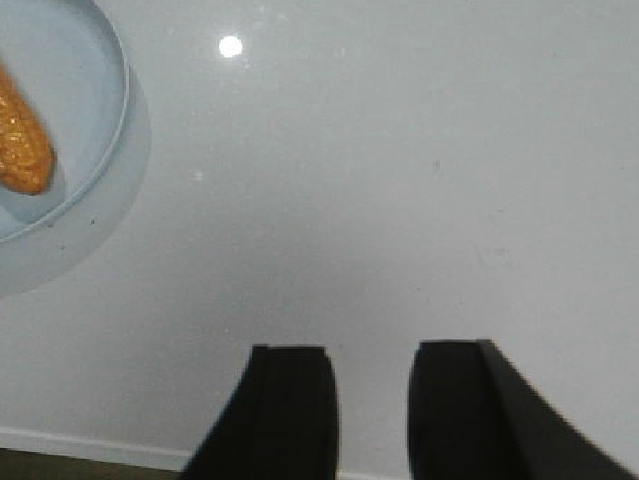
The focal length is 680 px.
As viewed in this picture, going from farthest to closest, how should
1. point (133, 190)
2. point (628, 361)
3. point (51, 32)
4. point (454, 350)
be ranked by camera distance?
point (51, 32) → point (133, 190) → point (628, 361) → point (454, 350)

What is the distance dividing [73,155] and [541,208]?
273 millimetres

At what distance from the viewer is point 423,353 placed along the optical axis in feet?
0.350

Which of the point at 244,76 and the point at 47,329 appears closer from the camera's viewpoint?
the point at 47,329

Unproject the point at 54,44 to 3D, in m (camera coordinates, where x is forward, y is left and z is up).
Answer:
(0.427, 0.162, 0.120)

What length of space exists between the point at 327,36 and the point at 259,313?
17.7cm

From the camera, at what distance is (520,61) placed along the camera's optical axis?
0.411 m

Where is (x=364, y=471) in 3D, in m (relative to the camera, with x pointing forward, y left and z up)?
(0.354, -0.023, -0.118)

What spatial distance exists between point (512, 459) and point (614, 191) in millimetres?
344

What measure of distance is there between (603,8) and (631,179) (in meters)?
0.115

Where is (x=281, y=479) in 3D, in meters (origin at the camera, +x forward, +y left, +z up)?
(0.078, 0.004, -0.027)

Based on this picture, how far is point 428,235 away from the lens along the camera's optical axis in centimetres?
38.5

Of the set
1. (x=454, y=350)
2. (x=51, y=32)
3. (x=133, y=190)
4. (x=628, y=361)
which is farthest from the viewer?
(x=51, y=32)

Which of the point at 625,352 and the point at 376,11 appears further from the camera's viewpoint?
the point at 376,11

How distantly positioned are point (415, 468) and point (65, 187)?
13.99 inches

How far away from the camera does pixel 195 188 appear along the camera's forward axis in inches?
15.68

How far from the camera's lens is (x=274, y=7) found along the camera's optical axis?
16.86 inches

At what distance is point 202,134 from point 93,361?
0.140 m

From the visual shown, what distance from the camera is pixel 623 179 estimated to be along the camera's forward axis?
0.388m

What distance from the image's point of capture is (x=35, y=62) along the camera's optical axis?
0.424 metres

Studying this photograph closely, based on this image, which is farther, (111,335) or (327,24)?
(327,24)

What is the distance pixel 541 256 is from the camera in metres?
0.378

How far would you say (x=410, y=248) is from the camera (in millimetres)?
383
